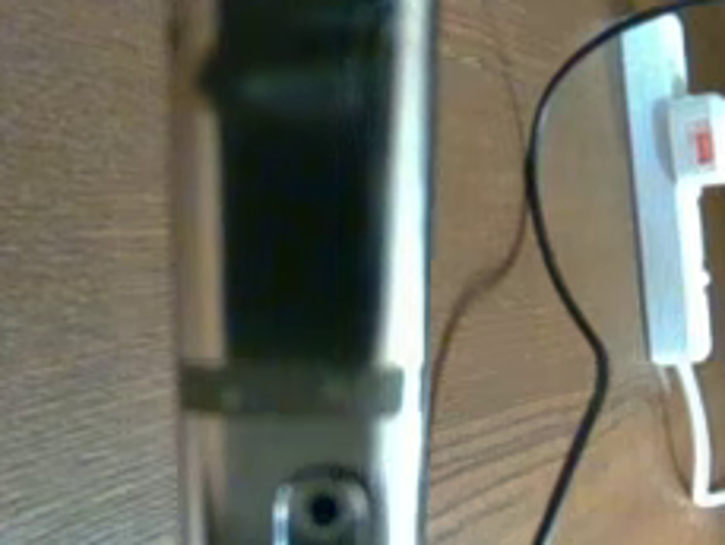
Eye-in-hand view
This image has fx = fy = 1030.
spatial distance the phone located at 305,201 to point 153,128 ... 187 millimetres
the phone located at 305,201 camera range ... 56 millimetres
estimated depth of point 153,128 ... 235 millimetres
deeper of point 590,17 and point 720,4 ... point 720,4
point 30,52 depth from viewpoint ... 205 millimetres
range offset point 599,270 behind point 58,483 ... 334 millimetres
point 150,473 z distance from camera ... 222 millimetres
